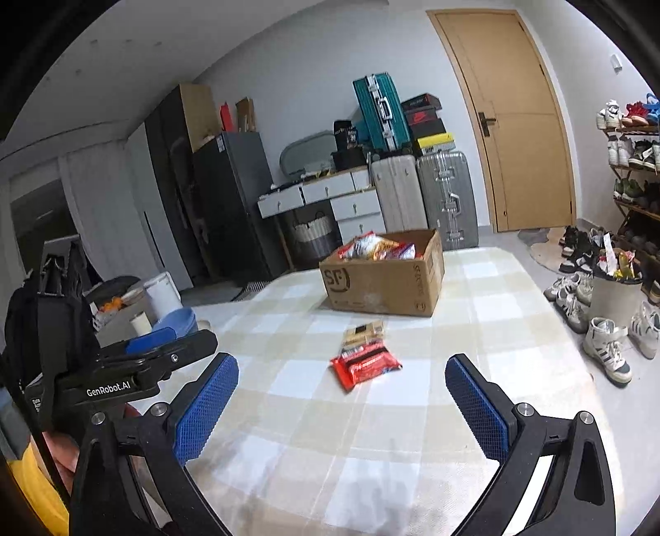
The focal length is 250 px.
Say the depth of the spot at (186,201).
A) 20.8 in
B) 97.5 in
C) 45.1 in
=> B
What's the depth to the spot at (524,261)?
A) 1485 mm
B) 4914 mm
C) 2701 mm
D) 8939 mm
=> A
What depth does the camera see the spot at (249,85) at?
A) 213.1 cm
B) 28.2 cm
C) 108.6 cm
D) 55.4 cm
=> A
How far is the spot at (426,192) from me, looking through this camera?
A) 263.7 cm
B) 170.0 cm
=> B
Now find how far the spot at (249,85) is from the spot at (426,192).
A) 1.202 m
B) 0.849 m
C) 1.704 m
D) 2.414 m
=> D
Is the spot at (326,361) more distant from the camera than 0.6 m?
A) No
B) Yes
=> A
